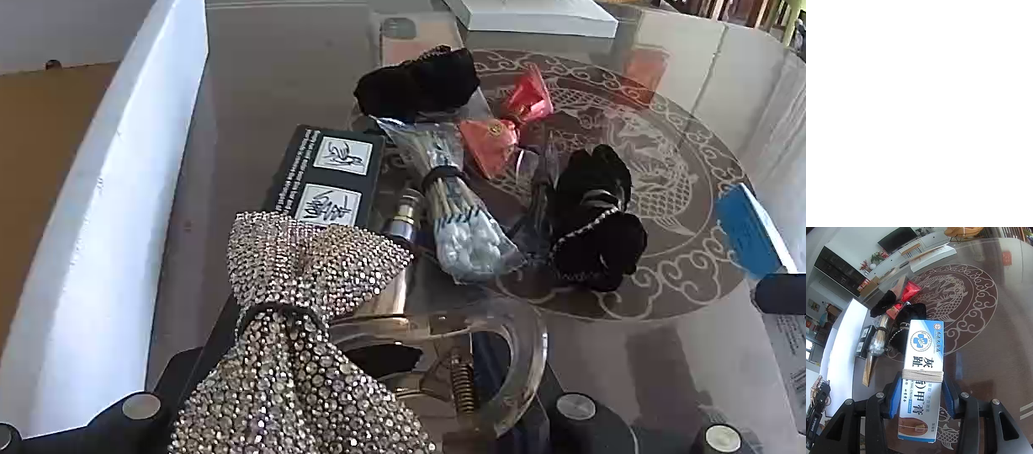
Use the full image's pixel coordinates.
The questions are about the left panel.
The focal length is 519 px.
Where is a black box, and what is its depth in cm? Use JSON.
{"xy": [325, 173], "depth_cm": 29.8}
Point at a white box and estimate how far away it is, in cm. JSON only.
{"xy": [114, 182], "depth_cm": 20.0}
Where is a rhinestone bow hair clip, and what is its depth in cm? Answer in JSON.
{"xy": [282, 401], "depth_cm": 8.0}
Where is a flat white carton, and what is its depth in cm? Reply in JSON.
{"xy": [535, 5], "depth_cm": 57.1}
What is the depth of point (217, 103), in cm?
41.4
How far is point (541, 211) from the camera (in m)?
0.291
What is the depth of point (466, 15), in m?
0.553
